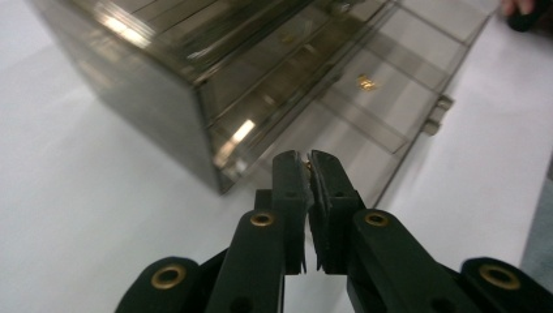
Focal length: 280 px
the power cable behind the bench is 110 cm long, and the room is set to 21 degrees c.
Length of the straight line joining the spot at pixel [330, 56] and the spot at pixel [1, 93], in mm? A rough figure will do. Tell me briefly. Close to 253 mm.
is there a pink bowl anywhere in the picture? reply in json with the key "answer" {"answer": "no"}
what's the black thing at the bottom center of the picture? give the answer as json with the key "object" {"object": "two-fingered gripper"}
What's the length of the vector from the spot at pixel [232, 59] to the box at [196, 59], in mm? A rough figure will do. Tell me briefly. About 15 mm, straight-line.
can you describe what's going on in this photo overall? a black two-fingered gripper reaches in from the bottom of the frame toward a smoky see-through plastic organizer with an open drawer. a few small gold-colored bits are in the drawer, and it all sits on a white surface. the picture is a bit blurry, and part of someone's hand shows in the top right corner.
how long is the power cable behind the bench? the power cable behind the bench is 110 cm long.
